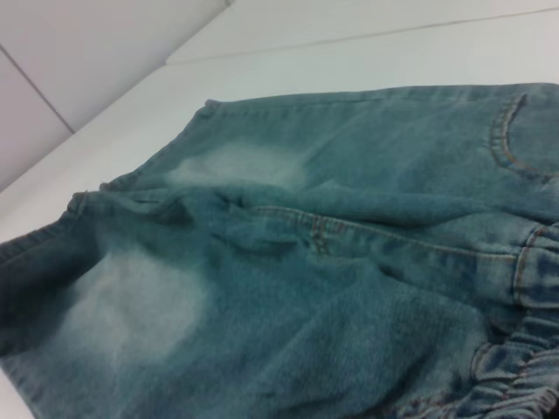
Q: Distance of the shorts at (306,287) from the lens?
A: I'd say 12.4 in.
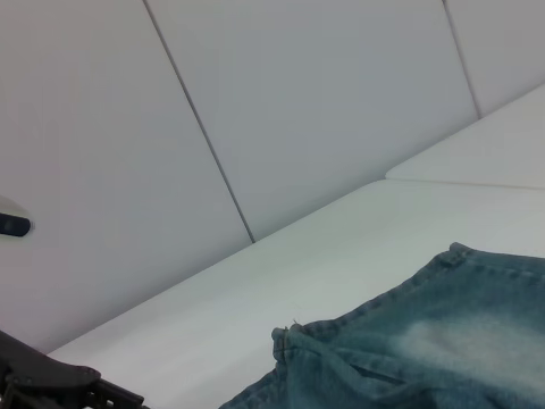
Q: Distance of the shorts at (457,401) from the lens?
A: I'd say 13.5 in.
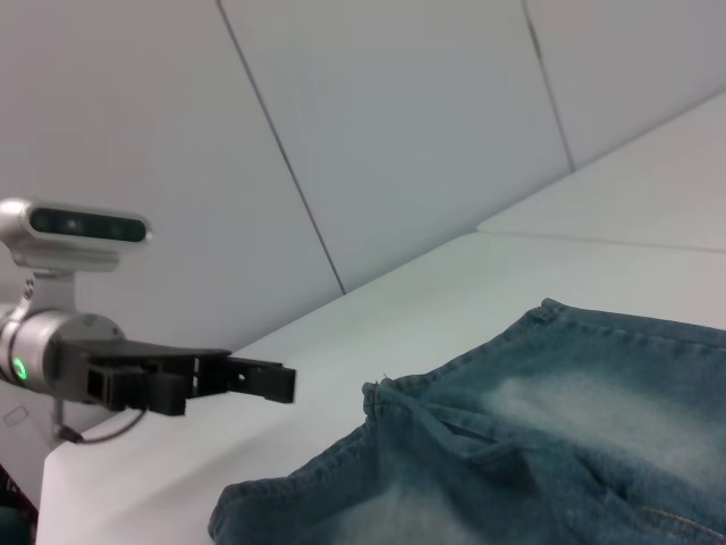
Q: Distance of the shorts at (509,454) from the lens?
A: I'd say 14.3 in.
